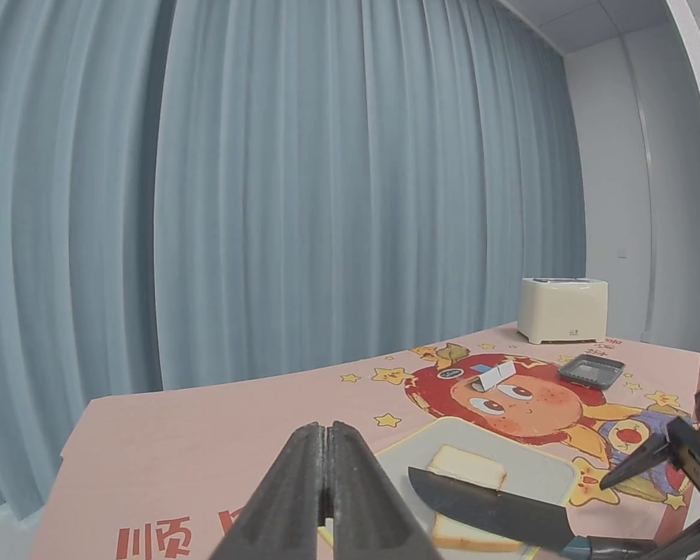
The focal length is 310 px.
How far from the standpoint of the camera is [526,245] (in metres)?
1.86

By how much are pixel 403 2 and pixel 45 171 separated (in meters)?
1.77

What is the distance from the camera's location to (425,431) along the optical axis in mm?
384

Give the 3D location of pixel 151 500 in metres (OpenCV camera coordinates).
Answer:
(-0.184, 0.216, 0.224)

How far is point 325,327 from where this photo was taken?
116.7cm

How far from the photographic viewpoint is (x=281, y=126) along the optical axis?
1.00m

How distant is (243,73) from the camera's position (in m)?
0.92

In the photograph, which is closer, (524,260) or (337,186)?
(337,186)

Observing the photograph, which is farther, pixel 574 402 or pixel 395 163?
pixel 395 163

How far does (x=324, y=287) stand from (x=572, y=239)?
2.27 meters

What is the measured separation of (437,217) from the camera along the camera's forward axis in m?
1.43

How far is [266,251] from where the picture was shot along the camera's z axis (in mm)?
1039

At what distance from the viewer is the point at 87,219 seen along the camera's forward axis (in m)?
0.70

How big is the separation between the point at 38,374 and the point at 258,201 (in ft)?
3.05

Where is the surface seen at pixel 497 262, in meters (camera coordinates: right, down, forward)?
(0.839, -0.097, 1.693)

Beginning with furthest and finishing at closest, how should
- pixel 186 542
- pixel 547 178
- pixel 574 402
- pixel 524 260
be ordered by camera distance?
pixel 547 178
pixel 524 260
pixel 574 402
pixel 186 542

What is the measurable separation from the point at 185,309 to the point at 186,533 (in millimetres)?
792

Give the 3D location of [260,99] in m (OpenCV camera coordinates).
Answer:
(-0.306, -0.642, 0.973)

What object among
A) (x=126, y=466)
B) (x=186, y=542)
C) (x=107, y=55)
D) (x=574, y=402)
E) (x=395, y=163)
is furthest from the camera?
(x=395, y=163)

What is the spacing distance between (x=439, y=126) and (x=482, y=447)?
145.4 cm

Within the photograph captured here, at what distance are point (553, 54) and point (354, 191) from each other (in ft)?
8.96

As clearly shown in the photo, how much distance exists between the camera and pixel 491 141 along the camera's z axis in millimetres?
1623

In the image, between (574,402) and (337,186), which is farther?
(337,186)
